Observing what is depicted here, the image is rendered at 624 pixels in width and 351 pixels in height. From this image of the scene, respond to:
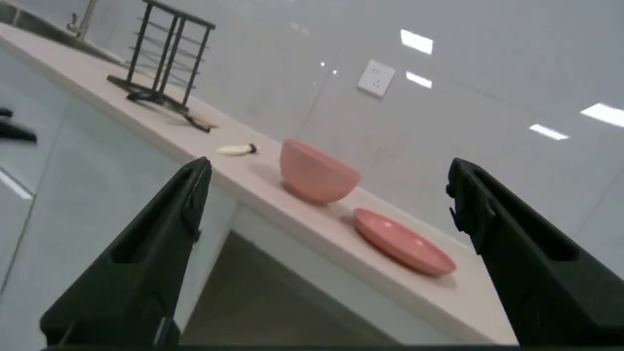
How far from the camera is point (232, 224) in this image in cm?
43.9

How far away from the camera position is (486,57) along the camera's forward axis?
820 mm

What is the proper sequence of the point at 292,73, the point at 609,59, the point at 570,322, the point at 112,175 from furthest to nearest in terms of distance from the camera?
1. the point at 292,73
2. the point at 609,59
3. the point at 112,175
4. the point at 570,322

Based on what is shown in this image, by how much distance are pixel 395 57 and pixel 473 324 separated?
2.472 ft

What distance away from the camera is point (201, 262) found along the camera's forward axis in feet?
1.516

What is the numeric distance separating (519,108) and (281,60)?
0.703m

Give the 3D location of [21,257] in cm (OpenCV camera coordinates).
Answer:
(-55.7, 15.8, 61.4)

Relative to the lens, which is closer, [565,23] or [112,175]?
[112,175]

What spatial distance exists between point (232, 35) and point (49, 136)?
0.697m

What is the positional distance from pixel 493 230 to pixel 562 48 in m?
0.945

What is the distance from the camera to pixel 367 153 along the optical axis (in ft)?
3.121

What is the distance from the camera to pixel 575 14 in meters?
0.754

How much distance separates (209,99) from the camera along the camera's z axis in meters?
1.147

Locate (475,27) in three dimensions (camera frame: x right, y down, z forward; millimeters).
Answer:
(441, -394, 823)

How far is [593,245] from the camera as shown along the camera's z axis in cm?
77.3

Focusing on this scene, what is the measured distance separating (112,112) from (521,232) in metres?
0.561

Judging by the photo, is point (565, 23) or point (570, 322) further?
point (565, 23)

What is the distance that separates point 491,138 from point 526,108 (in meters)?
0.108

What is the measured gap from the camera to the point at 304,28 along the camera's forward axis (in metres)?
0.993

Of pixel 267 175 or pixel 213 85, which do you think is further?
pixel 213 85

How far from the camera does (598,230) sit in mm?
765

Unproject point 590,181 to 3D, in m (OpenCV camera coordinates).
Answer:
(0.694, 0.012, 0.764)

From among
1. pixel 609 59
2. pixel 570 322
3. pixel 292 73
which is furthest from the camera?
pixel 292 73
